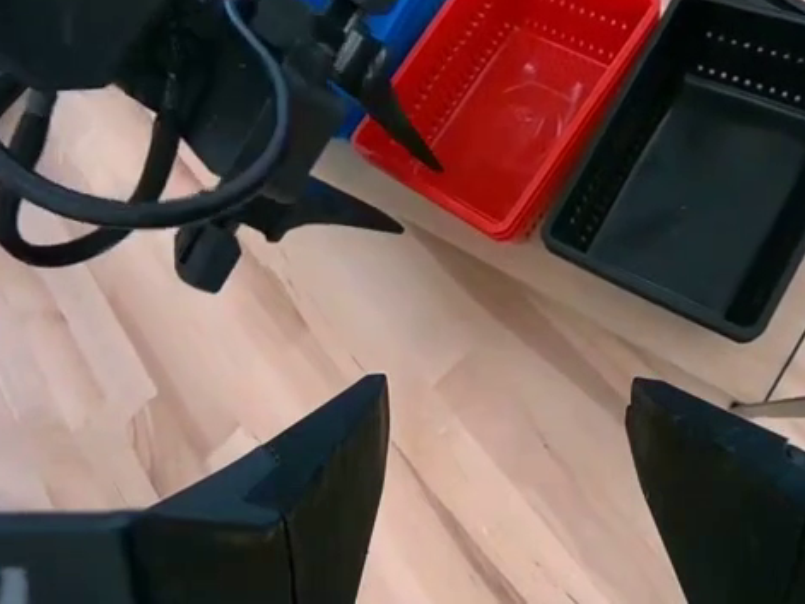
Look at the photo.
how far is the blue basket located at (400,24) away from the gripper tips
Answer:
Roughly 0.311 m.
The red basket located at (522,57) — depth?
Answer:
The depth is 0.379 m.
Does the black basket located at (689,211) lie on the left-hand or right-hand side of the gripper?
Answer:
It's right for the black basket located at (689,211).
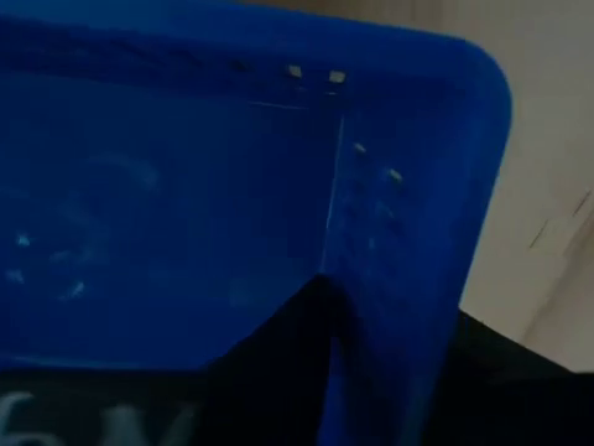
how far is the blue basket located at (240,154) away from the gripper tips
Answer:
Roughly 0.061 m.
